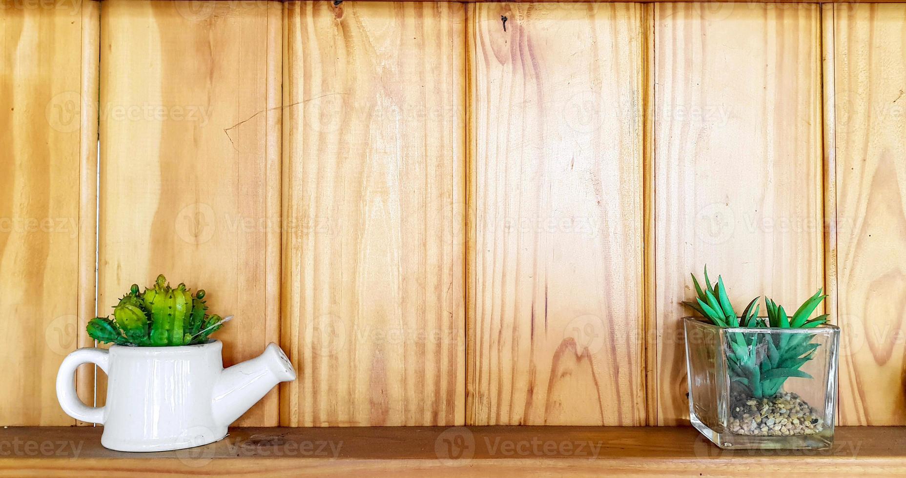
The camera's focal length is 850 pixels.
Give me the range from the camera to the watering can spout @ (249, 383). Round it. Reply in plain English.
The depth of the watering can spout @ (249, 383) is 53cm.
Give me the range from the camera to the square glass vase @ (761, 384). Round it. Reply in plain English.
The depth of the square glass vase @ (761, 384) is 50cm.
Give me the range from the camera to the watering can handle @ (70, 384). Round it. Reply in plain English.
The depth of the watering can handle @ (70, 384) is 52cm.
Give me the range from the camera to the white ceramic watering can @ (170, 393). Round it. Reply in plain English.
The depth of the white ceramic watering can @ (170, 393) is 50cm.
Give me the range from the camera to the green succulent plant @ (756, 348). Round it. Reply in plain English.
The depth of the green succulent plant @ (756, 348) is 50cm.
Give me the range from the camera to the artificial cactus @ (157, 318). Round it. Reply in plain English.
The depth of the artificial cactus @ (157, 318) is 51cm.
